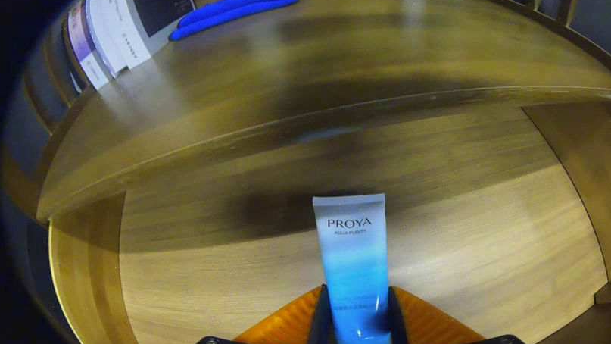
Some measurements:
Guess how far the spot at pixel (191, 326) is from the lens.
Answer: about 155 mm
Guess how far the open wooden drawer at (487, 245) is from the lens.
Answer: about 141 mm
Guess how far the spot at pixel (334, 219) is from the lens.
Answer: about 117 mm
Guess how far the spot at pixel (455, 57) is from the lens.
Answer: about 90 mm
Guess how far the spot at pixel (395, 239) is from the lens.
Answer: about 164 mm
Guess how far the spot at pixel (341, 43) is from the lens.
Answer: about 112 mm
